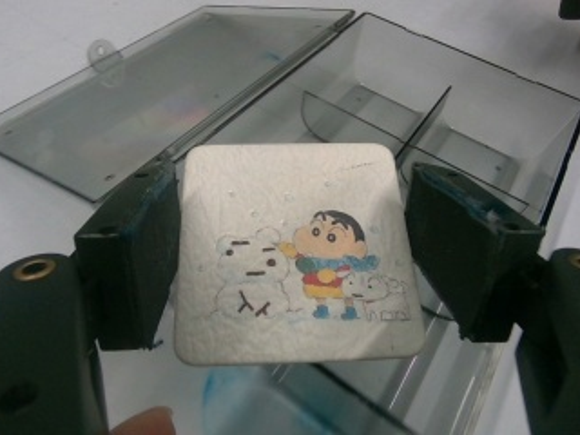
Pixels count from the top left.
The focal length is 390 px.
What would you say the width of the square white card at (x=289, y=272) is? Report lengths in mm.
52 mm

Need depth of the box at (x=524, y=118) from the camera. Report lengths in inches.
8 in

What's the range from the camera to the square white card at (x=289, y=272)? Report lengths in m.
0.09 m

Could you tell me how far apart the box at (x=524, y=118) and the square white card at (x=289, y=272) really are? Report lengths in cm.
19 cm

